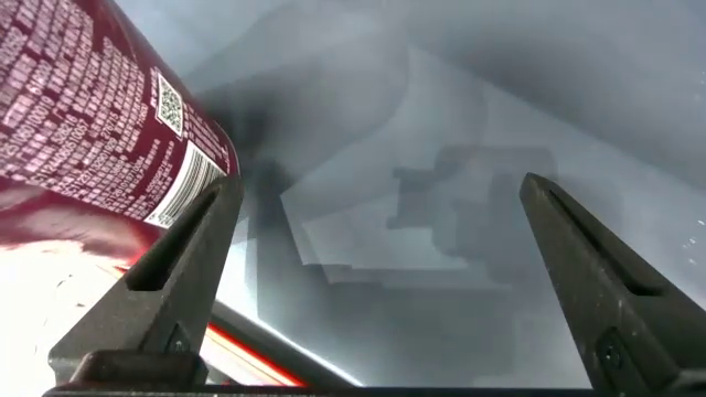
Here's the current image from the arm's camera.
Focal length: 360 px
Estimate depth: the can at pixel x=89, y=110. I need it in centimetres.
It's roughly 7 centimetres from the lens.
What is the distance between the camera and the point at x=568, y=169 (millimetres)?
The camera is 154 millimetres from the point at x=568, y=169.
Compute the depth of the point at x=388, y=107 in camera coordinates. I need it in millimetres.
Looks like 159 millimetres.
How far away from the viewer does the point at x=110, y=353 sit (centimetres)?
6 centimetres.
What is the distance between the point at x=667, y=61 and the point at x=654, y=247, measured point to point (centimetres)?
I get 9 centimetres.
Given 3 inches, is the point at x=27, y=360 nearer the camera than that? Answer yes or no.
No
